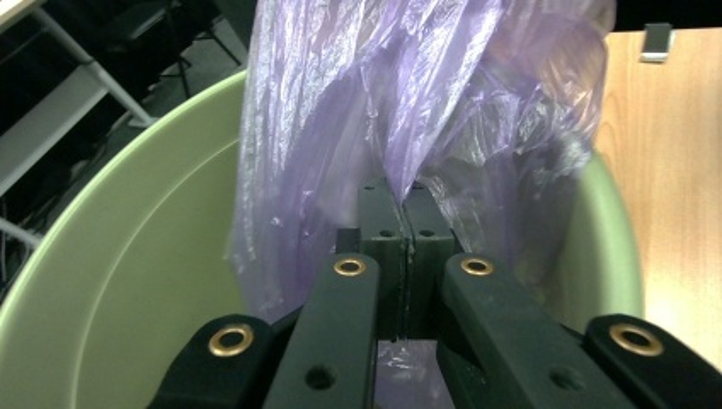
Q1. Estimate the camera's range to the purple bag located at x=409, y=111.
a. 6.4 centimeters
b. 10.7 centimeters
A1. b. 10.7 centimeters

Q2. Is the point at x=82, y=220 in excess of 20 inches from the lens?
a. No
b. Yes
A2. a. No

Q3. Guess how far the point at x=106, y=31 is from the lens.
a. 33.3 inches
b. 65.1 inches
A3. b. 65.1 inches

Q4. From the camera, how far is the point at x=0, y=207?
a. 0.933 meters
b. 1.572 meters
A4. b. 1.572 meters

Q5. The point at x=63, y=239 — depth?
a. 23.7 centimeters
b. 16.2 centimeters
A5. b. 16.2 centimeters

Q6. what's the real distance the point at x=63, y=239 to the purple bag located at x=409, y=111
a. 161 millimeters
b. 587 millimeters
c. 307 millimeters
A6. a. 161 millimeters

